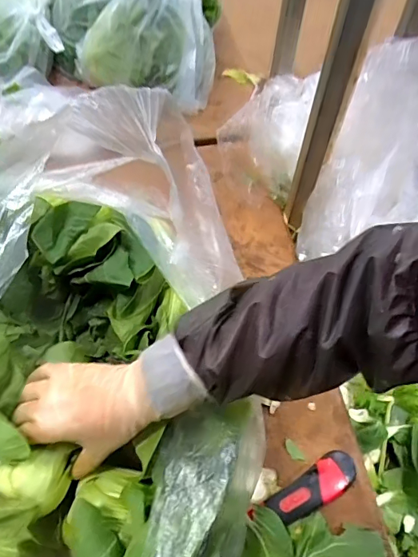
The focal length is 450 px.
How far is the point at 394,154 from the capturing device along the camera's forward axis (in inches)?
24.34

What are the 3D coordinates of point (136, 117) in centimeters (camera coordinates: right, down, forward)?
(-6.6, -14.3, 41.6)

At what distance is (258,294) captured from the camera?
35.6 cm

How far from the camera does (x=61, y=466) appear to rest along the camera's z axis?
0.401 metres

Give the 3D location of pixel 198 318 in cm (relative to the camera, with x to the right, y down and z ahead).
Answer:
(-0.9, 3.3, 37.2)

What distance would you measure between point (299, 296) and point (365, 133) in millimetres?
459

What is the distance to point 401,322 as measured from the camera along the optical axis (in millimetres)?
297

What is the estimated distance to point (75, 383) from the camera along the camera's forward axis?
391 millimetres

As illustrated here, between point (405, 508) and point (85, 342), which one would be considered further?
point (405, 508)

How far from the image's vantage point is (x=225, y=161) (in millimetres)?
795

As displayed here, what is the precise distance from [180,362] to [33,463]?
172 millimetres

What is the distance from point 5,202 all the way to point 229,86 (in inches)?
33.84

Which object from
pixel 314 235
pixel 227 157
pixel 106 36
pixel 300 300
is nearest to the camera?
pixel 300 300

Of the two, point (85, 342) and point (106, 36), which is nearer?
point (85, 342)

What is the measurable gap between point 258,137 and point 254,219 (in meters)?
0.126

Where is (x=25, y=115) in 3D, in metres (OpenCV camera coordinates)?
(-0.336, -0.295, 0.828)

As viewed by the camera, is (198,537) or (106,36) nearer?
(198,537)

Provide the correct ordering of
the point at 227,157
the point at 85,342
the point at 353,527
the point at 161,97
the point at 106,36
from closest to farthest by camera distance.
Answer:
the point at 161,97, the point at 353,527, the point at 85,342, the point at 227,157, the point at 106,36

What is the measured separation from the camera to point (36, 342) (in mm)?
542

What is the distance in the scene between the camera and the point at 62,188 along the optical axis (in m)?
0.504

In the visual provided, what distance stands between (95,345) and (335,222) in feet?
1.215

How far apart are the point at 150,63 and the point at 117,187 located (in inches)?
19.86

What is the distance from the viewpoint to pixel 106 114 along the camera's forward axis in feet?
1.326
